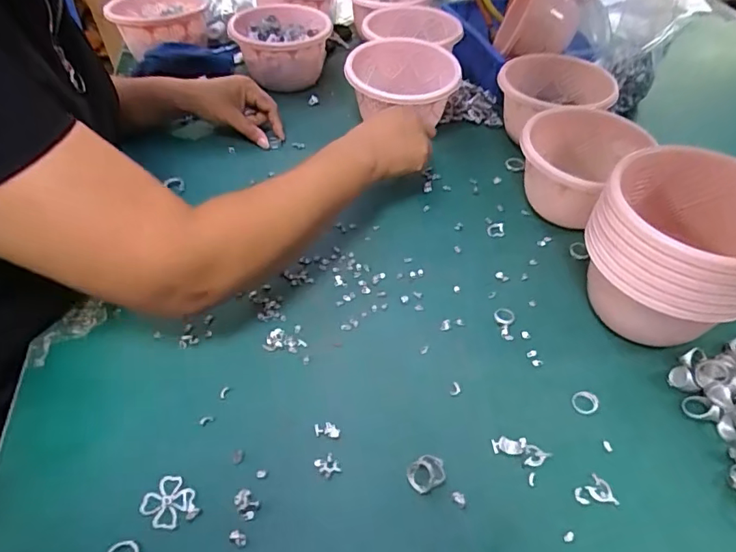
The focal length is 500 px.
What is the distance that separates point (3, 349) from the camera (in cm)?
45.2

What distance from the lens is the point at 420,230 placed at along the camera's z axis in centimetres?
57.8

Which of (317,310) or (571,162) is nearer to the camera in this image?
(317,310)

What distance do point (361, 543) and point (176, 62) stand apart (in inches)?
26.91

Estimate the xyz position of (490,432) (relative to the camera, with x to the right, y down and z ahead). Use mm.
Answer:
(102, 129, 410)

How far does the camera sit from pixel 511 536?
35.7 cm

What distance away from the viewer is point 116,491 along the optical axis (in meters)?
0.384

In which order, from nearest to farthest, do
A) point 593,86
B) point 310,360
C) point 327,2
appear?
1. point 310,360
2. point 593,86
3. point 327,2

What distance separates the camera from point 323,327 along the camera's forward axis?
481 millimetres

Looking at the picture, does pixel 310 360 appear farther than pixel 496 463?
Yes

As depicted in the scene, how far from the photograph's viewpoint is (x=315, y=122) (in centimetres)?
75.3

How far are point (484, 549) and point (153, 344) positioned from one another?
0.329 meters

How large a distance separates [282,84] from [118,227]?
51.6 centimetres

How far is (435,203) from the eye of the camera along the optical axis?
2.016 ft

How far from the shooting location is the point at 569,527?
1.178 ft

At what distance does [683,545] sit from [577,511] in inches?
2.94

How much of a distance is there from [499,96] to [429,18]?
0.621ft

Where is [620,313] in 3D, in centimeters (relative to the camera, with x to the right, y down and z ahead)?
(22.7, 3.4, 44.1)

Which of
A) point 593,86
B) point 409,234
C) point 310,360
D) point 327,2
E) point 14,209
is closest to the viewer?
point 14,209

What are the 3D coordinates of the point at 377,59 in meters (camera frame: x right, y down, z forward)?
(0.014, -0.299, 0.697)

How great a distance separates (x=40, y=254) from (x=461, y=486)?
0.336 metres

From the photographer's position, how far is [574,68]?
664mm

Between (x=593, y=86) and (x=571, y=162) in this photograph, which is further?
(x=593, y=86)
